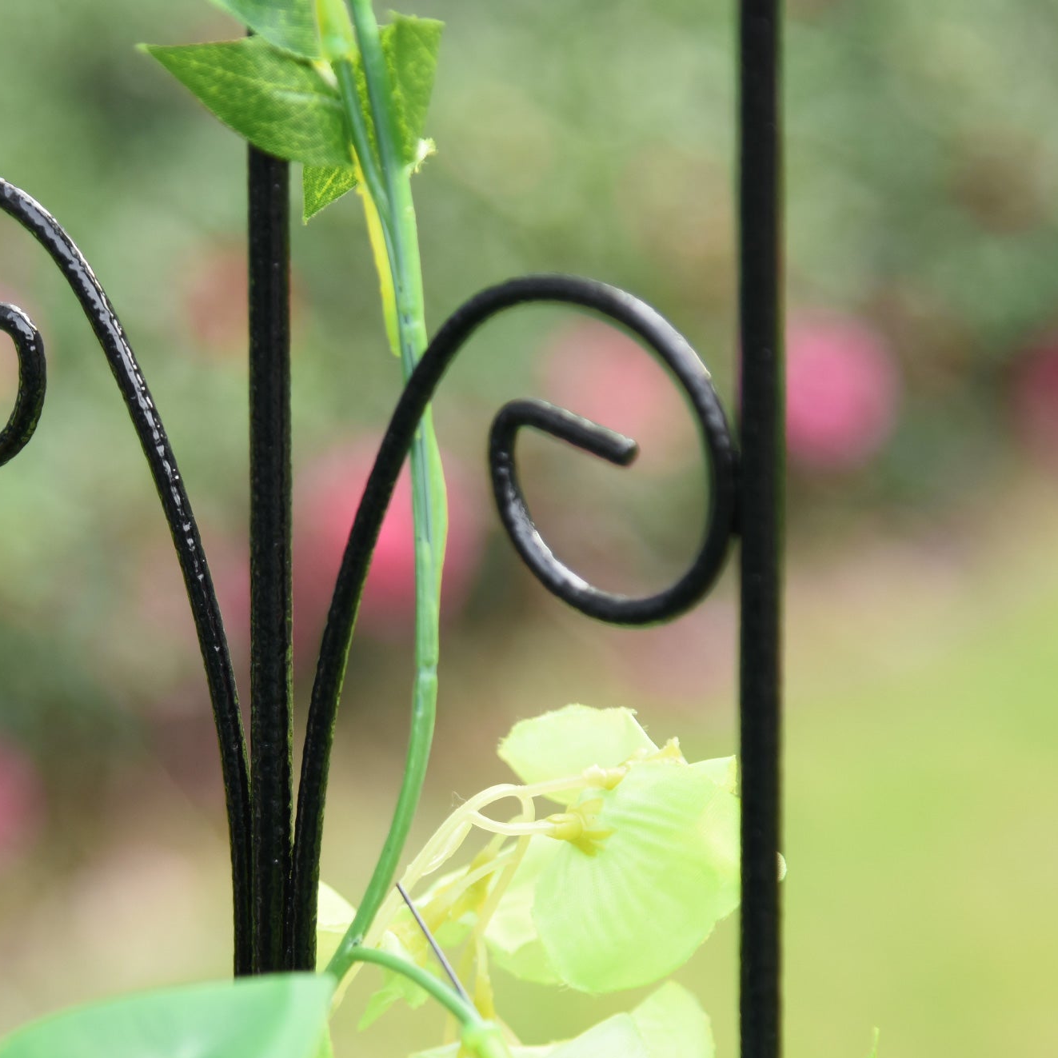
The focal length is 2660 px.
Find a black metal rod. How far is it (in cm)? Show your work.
Position in the image: (273, 582)
Opposite edges: (266, 153), (273, 966)
Apparent size = sqrt((273 - 266)^2 + (966 - 153)^2) = 813 px
Real size ≈ 15.7 cm
Distance = focal length * real size / apparent size = 2660 * 15.7 / 813 = 51.4 cm
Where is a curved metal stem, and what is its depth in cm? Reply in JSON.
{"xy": [28, 419], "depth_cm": 51.0}
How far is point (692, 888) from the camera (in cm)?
48.9
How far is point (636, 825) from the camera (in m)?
0.490
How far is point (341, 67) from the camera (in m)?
0.488
